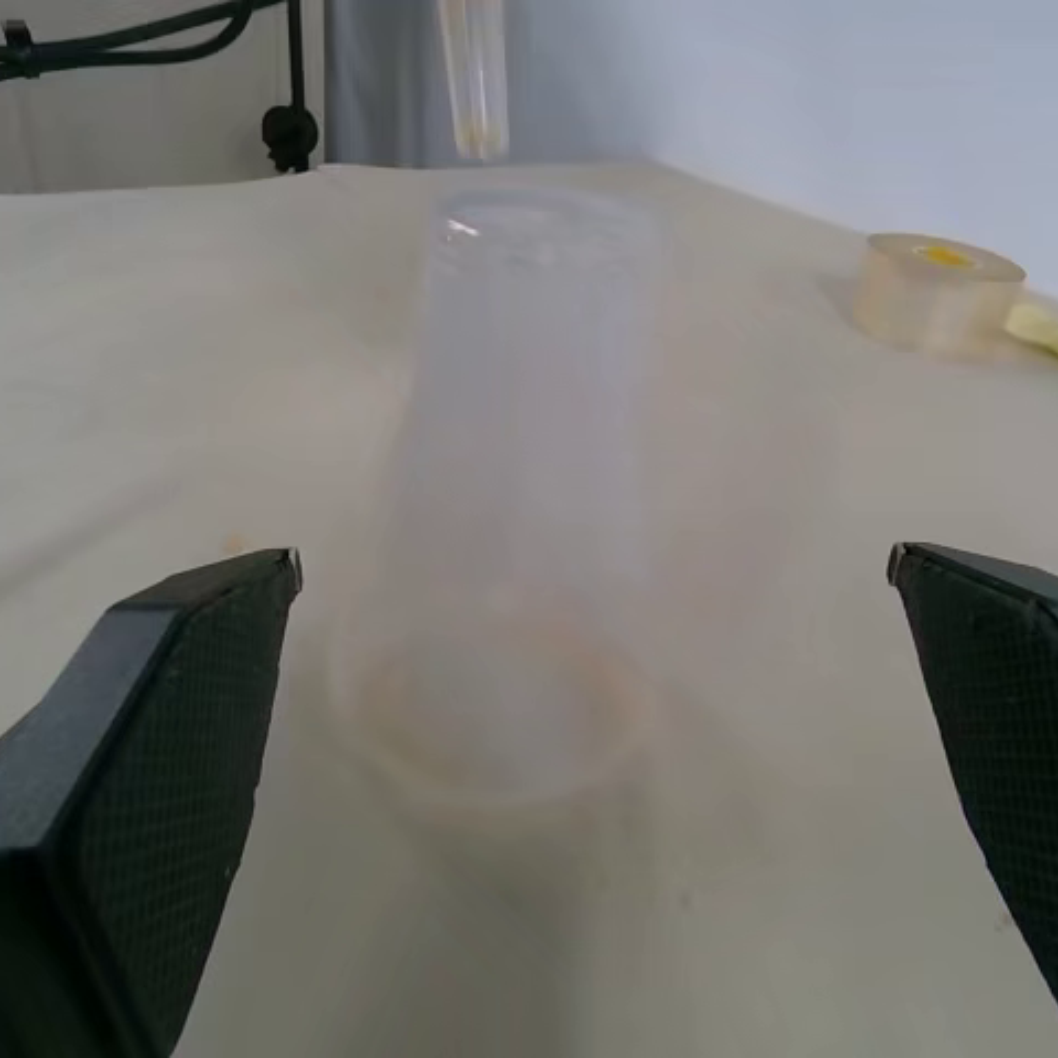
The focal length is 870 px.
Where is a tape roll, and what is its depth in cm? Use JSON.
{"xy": [931, 296], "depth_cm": 50.7}
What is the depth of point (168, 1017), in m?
0.07
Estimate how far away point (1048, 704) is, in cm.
7.2
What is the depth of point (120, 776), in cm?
6.1
